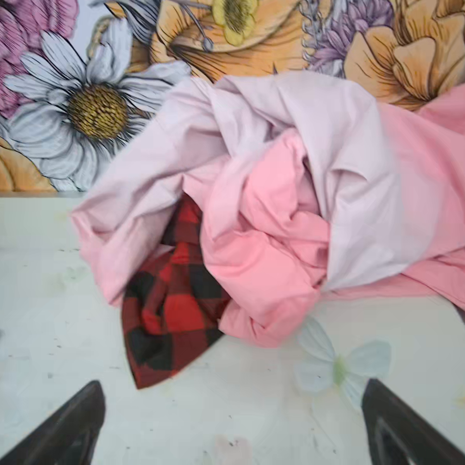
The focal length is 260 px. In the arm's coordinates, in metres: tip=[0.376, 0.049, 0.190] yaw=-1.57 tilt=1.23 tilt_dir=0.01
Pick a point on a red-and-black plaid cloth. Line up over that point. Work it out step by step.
Red-and-black plaid cloth: at (169, 307)
Going straight down, the gripper lands at: (232, 460)
Error right in the image ≈ -0.069 m
Error up in the image ≈ 0.120 m
Image right, in the arm's axes = (cos(yaw), sin(yaw)) = (cos(-1.57), sin(-1.57)) = (0.001, -1.000)
Image up, in the arm's axes = (-sin(yaw), cos(yaw)) = (1.000, 0.001)
Move = error right × image right + error up × image up = -0.069 × (0.001, -1.000) + 0.120 × (1.000, 0.001) = (0.120, 0.069) m
Target = tip + move = (0.376, 0.049) + (0.120, 0.069) = (0.496, 0.118) m
Length of the move = √(0.120² + 0.069²) = 0.138 m
Lined up before moving (within 0.02 m)? 0.138 ≥ 0.02, so no
